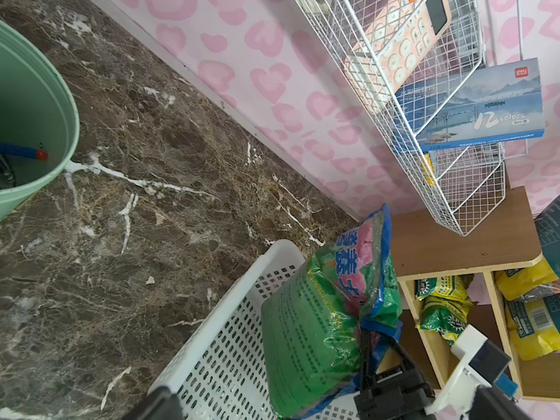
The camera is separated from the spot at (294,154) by 68.6 centimetres.
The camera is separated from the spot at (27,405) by 29.5 centimetres.
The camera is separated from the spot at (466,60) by 39.4 centimetres.
